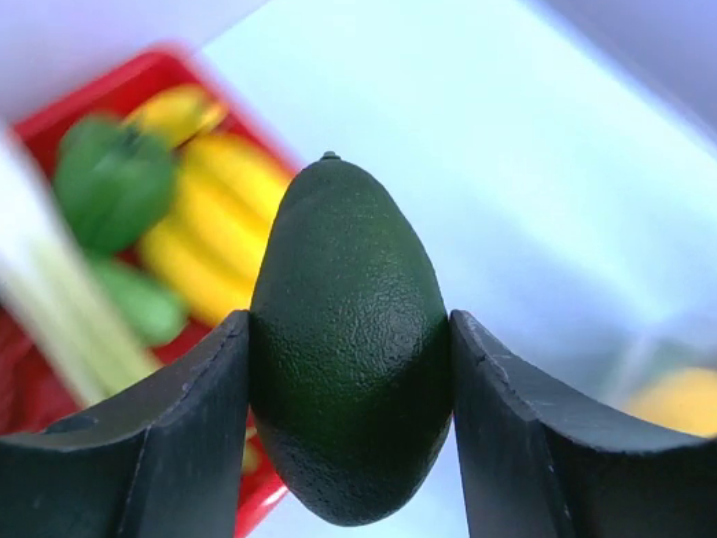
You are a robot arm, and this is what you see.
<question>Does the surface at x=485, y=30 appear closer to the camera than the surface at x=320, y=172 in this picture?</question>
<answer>No.</answer>
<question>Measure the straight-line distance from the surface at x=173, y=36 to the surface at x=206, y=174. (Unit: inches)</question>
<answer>6.1</answer>
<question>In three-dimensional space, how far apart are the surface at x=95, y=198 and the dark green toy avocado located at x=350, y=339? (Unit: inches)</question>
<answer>10.6</answer>
